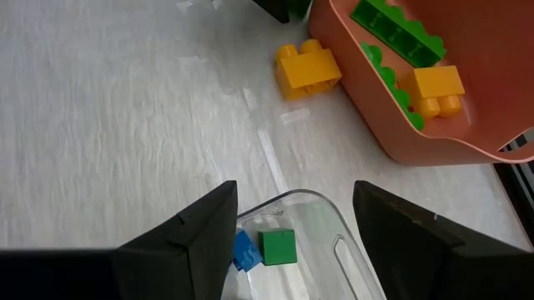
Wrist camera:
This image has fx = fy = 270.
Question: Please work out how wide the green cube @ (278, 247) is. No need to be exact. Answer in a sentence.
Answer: The green cube @ (278, 247) measures 34 mm across.

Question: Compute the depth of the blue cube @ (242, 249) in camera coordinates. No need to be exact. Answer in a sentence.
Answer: Looking through the camera, the blue cube @ (242, 249) is about 245 mm away.

